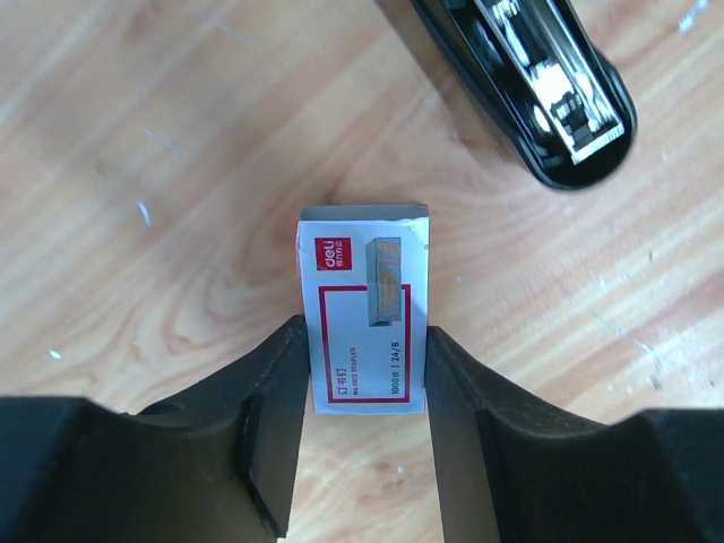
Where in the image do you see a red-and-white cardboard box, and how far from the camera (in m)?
(362, 273), 0.125 m

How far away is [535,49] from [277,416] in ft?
0.327

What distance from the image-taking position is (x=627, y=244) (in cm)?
14.5

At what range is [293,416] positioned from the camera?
116 mm

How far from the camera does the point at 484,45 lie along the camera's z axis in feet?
0.322

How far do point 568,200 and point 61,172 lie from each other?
15.4 cm

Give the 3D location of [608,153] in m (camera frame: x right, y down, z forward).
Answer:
(0.058, -0.029, 0.105)

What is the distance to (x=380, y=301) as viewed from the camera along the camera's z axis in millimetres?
129

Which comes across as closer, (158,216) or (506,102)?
(506,102)

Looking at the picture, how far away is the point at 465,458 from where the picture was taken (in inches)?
3.15

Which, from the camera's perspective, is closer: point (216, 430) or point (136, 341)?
point (216, 430)

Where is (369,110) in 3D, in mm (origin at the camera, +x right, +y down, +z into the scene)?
(0, -47, 125)

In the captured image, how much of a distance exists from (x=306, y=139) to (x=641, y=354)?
0.142 m

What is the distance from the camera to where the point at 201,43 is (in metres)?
0.117

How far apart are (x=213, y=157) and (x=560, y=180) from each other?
96 millimetres

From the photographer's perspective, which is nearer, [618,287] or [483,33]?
[483,33]

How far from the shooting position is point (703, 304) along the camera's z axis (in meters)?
0.155

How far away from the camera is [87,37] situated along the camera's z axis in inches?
4.55
